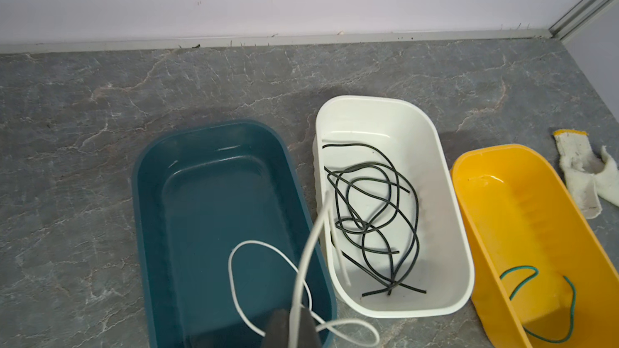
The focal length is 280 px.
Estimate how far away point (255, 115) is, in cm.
40.9
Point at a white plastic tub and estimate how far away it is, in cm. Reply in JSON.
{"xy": [389, 124], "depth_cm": 40.3}
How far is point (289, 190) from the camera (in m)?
0.323
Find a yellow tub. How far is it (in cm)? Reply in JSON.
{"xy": [527, 226], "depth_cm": 40.4}
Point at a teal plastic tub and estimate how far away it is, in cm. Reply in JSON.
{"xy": [217, 193], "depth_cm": 35.0}
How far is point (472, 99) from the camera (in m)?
0.494
